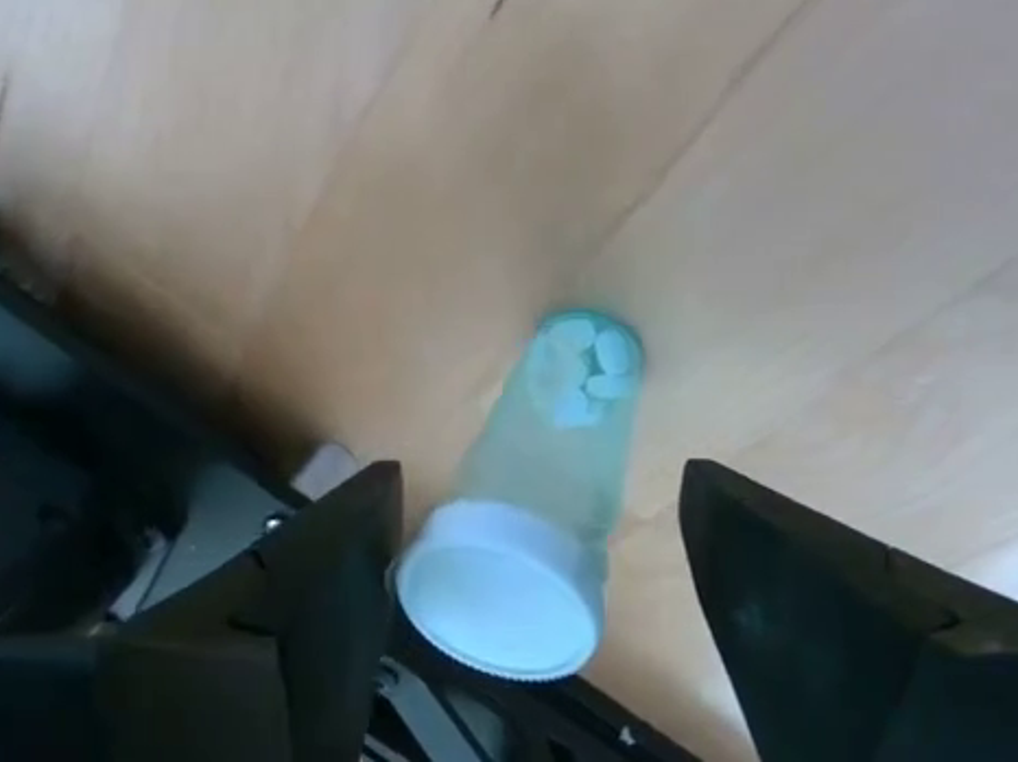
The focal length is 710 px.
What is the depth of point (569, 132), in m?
0.114
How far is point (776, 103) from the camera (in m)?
0.102
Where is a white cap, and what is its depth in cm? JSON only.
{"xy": [499, 577], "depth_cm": 8.8}
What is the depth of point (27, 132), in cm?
15.1
